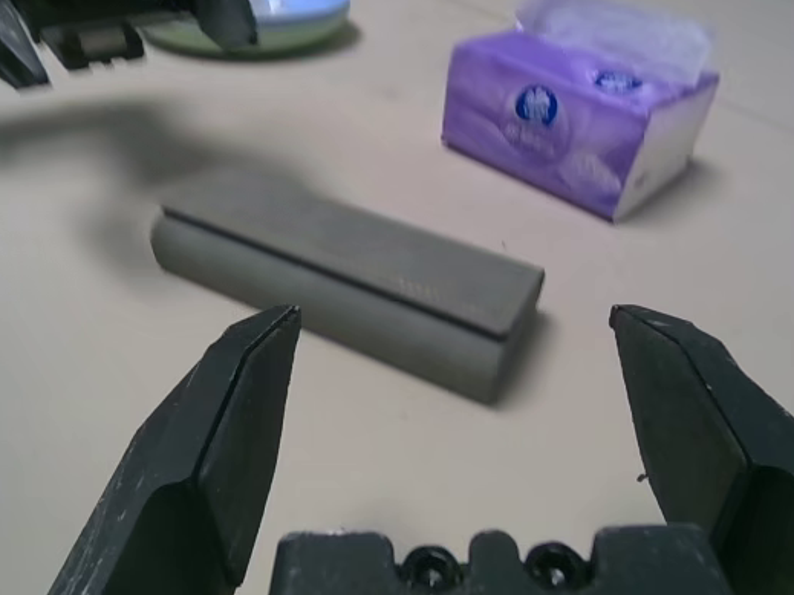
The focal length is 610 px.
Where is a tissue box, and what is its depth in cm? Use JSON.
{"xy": [598, 135], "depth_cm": 29.8}
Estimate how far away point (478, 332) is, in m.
0.204
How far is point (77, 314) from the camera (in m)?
0.238
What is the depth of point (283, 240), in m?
0.238
